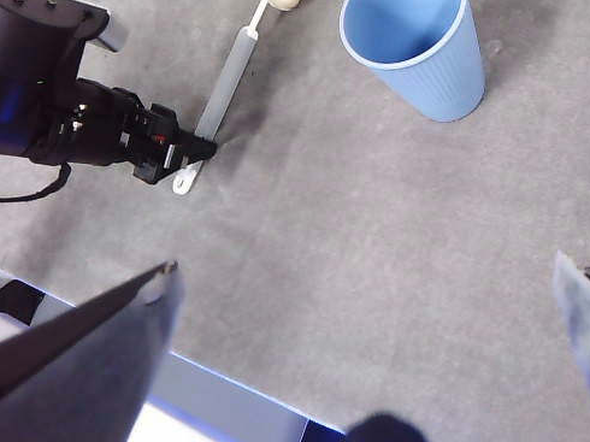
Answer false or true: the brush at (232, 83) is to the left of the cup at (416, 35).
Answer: True.
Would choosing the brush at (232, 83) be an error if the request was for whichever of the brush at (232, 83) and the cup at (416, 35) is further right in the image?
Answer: Yes.
